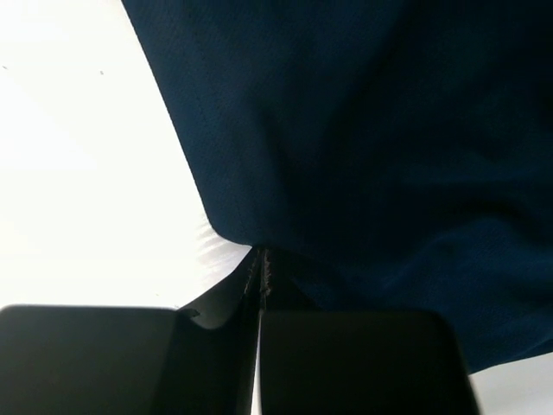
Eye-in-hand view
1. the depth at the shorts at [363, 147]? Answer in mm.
132 millimetres, roughly.
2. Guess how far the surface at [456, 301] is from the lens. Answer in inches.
I'd say 6.2 inches.
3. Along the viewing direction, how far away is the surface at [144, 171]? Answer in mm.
That's 141 millimetres.
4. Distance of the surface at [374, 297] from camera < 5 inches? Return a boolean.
false
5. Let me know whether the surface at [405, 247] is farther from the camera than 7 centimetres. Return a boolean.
true
